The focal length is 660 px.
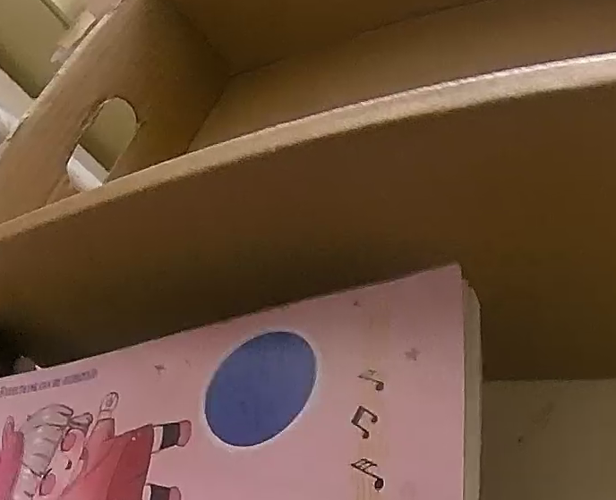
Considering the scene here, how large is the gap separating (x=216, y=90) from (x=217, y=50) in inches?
1.21

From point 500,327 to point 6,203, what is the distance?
0.272 meters

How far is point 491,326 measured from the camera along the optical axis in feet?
0.592

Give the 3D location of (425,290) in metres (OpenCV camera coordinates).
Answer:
(0.026, 0.009, 0.148)

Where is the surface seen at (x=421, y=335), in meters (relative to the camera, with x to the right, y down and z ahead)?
(0.024, 0.018, 0.140)

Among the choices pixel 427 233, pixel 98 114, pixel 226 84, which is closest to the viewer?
pixel 427 233

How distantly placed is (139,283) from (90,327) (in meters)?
0.057

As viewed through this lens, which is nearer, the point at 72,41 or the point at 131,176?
the point at 131,176

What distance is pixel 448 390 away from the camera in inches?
5.09

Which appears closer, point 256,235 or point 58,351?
point 256,235

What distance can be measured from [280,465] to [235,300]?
0.075 metres

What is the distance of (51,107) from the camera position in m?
0.370

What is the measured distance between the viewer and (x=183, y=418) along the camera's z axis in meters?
0.164

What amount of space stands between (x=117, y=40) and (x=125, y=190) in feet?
0.895

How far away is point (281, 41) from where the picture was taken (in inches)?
17.88

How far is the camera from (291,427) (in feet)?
0.474

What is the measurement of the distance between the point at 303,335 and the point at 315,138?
0.152ft

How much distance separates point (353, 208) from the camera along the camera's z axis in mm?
158

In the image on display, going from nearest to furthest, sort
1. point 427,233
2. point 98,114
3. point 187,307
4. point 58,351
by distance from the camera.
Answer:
point 427,233 < point 187,307 < point 58,351 < point 98,114

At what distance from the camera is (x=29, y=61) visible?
124.9cm

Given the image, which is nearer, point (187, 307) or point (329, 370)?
point (329, 370)

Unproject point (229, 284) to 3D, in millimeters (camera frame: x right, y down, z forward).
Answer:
(-23, 10, 200)

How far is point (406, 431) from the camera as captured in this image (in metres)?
0.129
